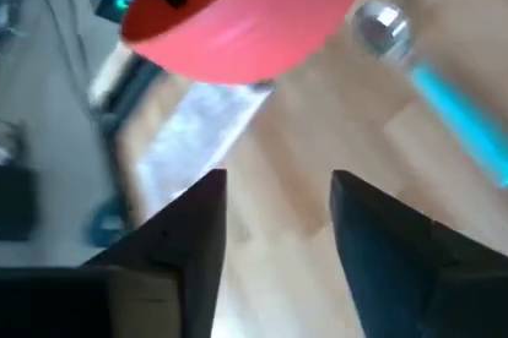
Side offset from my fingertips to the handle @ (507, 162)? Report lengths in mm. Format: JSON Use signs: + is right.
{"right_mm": 158}

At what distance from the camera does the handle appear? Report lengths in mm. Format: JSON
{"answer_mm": 258}

